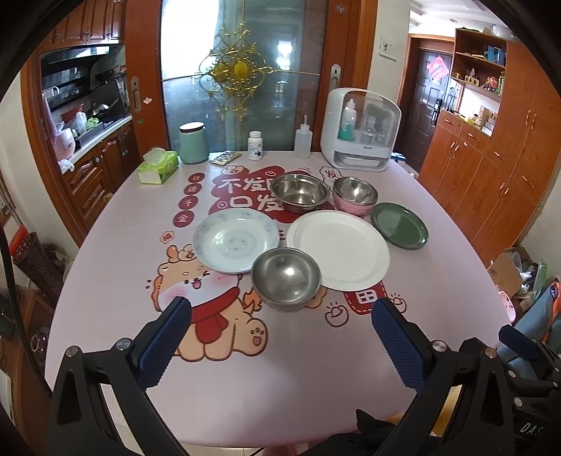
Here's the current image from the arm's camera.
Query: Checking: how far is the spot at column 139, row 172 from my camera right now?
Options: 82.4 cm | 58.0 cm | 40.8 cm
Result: 58.0 cm
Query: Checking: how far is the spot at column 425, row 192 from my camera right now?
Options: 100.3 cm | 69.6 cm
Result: 69.6 cm
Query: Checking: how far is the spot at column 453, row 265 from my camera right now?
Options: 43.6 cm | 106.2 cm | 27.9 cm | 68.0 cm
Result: 43.6 cm
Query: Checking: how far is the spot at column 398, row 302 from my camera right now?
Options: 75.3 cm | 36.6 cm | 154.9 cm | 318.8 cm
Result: 36.6 cm
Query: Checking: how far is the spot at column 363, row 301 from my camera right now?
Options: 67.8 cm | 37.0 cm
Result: 37.0 cm
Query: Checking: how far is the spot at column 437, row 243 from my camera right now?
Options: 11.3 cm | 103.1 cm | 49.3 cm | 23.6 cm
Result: 49.3 cm
